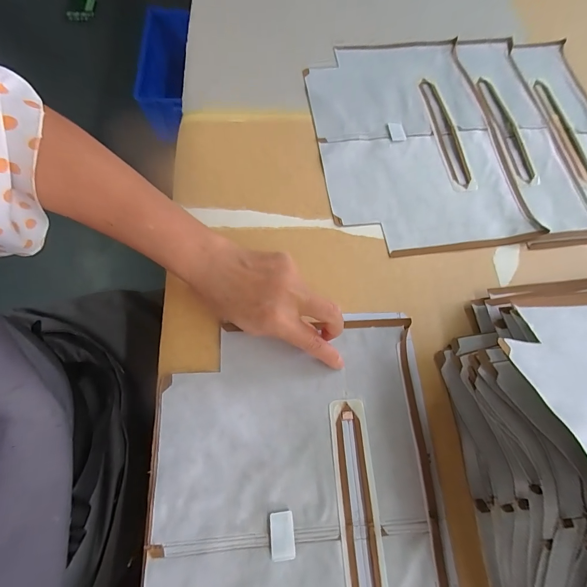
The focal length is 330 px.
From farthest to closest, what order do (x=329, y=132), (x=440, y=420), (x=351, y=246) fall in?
(x=329, y=132) > (x=351, y=246) > (x=440, y=420)

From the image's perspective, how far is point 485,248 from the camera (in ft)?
1.258

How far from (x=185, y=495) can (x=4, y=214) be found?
27.3cm

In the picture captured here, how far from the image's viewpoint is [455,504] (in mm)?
283

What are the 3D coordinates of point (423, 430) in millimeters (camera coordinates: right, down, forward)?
(122, 128, 309)

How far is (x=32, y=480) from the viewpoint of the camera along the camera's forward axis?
0.211 metres

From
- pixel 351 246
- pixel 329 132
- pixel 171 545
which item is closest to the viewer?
pixel 171 545

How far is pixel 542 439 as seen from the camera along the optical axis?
231 mm

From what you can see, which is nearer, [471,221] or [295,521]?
[295,521]

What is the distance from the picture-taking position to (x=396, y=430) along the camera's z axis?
307mm

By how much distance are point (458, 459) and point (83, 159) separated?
41.7 centimetres

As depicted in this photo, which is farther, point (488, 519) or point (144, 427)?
point (144, 427)

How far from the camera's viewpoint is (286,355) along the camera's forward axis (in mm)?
324

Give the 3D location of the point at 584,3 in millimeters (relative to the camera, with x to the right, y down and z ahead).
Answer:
(546, -544, 620)

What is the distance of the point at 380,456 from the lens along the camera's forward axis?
0.976ft

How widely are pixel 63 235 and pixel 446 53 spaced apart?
1.217 meters

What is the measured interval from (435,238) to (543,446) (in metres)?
0.230

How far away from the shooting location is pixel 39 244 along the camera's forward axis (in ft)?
1.043

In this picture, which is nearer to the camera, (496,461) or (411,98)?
(496,461)

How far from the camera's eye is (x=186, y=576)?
0.256 metres

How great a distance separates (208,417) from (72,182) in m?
0.228

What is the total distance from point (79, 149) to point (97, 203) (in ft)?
0.155

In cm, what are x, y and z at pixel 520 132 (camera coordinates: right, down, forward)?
(30.2, -21.4, 43.9)
